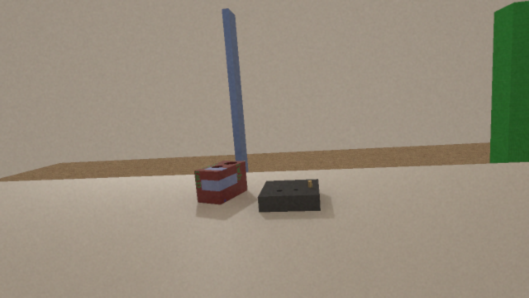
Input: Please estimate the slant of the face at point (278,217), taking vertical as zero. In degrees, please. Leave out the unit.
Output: 90
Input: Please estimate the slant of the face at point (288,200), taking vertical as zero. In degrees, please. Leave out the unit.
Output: 1
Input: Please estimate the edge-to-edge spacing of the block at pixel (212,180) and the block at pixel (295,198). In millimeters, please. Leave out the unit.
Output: 44
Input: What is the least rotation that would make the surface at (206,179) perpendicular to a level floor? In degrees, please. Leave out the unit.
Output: 0
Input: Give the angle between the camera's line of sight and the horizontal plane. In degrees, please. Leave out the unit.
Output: 9
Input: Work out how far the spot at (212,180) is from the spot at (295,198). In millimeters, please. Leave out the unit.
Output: 134
